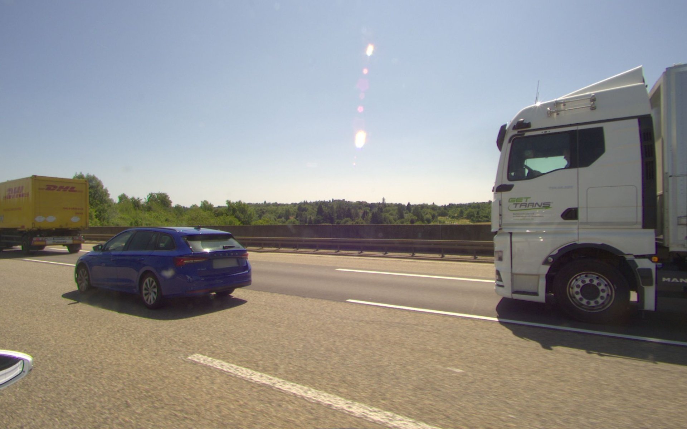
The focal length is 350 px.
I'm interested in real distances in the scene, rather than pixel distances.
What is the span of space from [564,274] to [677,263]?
4.77 ft

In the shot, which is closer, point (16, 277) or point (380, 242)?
point (16, 277)

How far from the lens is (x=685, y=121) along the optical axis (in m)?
4.80

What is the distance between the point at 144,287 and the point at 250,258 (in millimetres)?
1970

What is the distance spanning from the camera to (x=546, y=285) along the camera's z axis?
5888mm

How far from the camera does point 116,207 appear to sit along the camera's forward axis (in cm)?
7007

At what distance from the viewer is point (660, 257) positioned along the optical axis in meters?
5.10

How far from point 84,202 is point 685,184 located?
2467 cm

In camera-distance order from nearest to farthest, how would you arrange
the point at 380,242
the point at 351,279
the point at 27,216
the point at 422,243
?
the point at 351,279 < the point at 422,243 < the point at 380,242 < the point at 27,216

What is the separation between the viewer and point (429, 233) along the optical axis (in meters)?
16.3

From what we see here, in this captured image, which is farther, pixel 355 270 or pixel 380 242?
pixel 380 242

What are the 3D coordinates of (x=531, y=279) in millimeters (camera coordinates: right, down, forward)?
(3219, 965, 6015)

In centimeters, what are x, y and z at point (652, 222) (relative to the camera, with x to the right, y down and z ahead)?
(441, 3, 502)

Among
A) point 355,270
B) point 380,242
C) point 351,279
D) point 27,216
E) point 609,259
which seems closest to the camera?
point 609,259

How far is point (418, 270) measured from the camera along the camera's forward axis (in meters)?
11.6

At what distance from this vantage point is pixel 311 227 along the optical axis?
65.2 feet

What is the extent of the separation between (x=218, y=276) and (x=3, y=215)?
2314cm

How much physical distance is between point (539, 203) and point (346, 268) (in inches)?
287

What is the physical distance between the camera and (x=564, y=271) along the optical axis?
6033mm

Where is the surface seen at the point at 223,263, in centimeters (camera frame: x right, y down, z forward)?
(-215, 73, 629)

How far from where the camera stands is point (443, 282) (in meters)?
9.28

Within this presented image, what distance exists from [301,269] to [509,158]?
24.9 feet

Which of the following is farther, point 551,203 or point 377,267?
point 377,267
